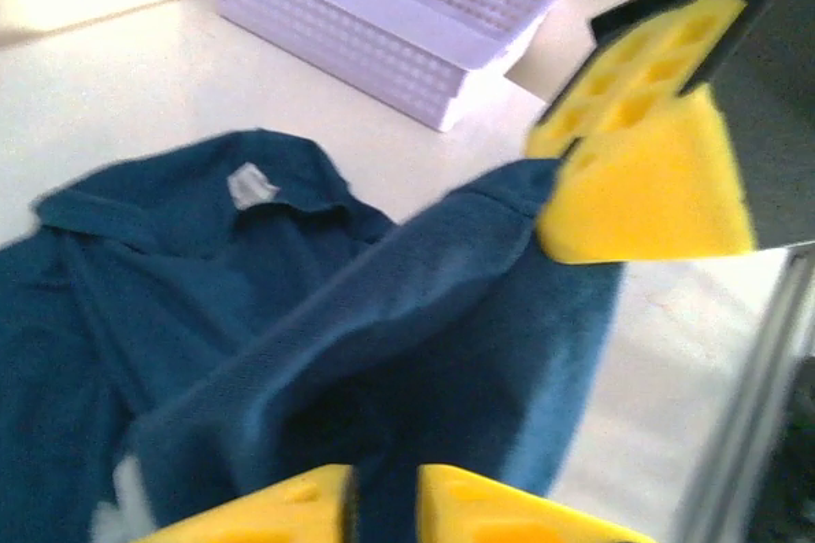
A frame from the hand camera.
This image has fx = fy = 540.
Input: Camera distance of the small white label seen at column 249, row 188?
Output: 456 mm
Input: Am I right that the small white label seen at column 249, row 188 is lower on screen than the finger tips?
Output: No
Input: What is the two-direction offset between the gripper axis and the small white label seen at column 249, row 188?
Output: Left by 112 mm, down by 47 mm
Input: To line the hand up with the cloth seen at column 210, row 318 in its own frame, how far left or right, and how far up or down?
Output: Left by 112 mm, down by 95 mm
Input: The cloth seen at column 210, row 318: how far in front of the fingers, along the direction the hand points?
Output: 237 mm
